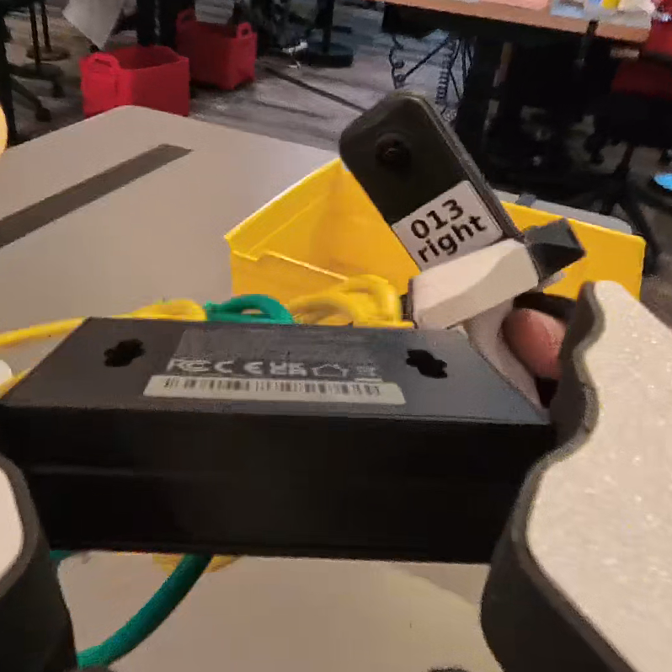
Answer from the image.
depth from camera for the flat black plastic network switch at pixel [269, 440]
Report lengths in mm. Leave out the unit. 100
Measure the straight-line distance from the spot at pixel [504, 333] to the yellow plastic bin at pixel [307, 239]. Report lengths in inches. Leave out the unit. 16.9
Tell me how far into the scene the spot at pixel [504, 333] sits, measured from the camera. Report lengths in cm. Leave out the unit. 21.0
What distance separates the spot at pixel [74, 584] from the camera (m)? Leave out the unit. 0.361
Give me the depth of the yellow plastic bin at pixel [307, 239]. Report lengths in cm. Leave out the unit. 62.2
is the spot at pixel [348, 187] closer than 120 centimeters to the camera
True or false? True
